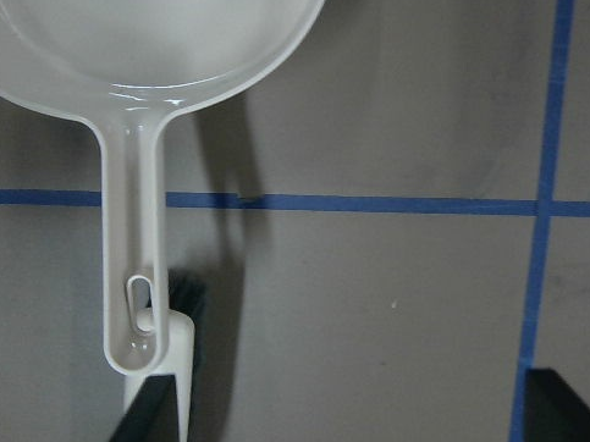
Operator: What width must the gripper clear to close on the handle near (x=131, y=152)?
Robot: Approximately 2.8 centimeters.
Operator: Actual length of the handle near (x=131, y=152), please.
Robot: That's around 12.8 centimeters.
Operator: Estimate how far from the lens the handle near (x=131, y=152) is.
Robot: I'd say 28.7 centimeters.
